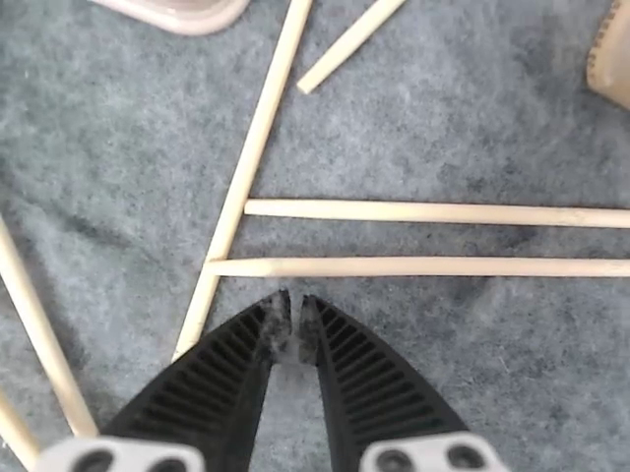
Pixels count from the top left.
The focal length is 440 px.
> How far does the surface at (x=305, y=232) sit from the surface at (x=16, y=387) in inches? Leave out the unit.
3.7
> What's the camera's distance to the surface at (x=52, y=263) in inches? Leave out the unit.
5.0
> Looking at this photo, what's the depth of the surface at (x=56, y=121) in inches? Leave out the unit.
5.0
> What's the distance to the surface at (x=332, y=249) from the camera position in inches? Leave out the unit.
5.3
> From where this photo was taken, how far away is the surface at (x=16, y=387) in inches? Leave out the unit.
5.0
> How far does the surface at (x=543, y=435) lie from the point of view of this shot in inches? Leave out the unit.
5.6
